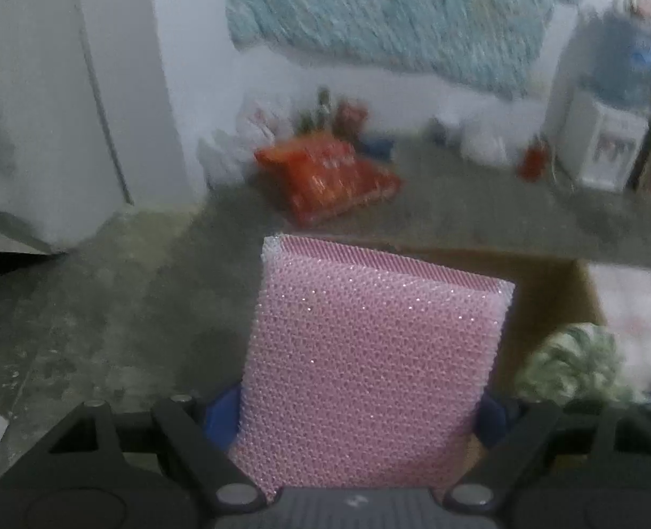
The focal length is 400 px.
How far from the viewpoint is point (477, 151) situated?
56.63 inches

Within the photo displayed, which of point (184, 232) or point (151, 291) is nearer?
point (151, 291)

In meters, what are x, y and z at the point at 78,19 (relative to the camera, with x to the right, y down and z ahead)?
(-0.752, -0.734, 0.855)

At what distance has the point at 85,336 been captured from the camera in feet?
3.089

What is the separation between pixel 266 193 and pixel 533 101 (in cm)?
114.5

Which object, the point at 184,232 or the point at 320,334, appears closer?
the point at 320,334

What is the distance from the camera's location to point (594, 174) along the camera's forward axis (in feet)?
4.378

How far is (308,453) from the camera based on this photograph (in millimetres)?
108

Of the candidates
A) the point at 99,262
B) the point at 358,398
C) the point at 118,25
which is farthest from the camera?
the point at 99,262

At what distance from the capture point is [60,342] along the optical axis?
92.8 centimetres

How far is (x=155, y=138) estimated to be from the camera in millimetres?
1160

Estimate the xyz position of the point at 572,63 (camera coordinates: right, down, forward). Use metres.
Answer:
(0.977, -0.836, 1.244)

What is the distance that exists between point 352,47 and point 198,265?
99.6 centimetres

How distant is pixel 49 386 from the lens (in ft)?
2.701

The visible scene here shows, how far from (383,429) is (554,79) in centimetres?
172.5

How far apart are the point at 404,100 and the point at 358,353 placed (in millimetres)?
1615

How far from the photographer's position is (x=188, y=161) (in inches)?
48.50

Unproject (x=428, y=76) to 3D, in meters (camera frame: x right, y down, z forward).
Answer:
(0.398, -0.756, 1.437)

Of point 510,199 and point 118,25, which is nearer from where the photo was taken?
point 118,25

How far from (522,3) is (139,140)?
4.759 ft

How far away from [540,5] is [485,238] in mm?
967

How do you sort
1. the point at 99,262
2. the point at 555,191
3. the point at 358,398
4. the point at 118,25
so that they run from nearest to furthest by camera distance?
1. the point at 358,398
2. the point at 118,25
3. the point at 99,262
4. the point at 555,191

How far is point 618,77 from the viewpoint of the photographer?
3.499 feet
